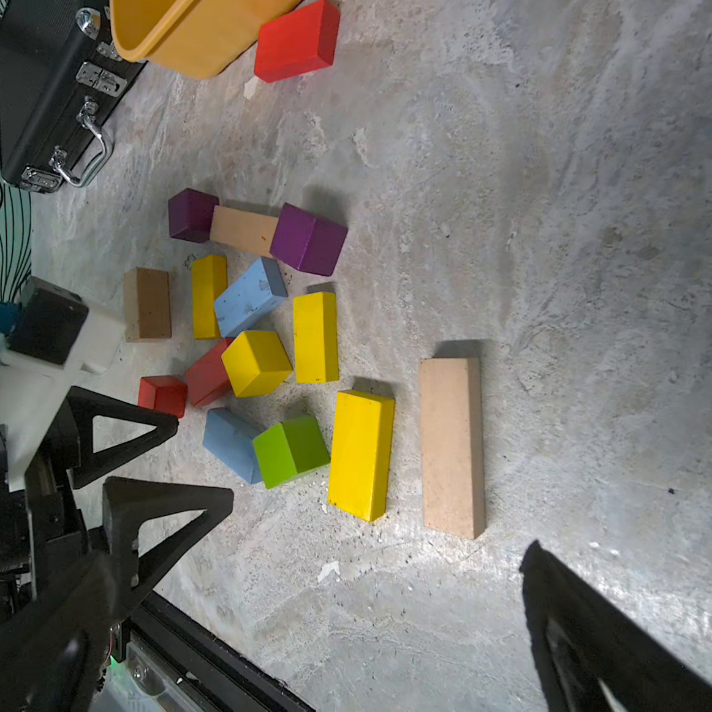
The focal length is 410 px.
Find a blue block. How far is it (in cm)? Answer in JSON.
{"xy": [257, 291], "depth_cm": 27.9}
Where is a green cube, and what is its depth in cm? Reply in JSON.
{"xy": [290, 447], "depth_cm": 23.7}
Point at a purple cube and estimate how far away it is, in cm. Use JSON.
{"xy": [310, 238], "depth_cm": 23.1}
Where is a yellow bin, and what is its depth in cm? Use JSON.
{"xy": [196, 29], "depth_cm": 27.8}
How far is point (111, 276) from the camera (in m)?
0.454
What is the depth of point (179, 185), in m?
0.368
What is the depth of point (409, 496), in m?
0.217
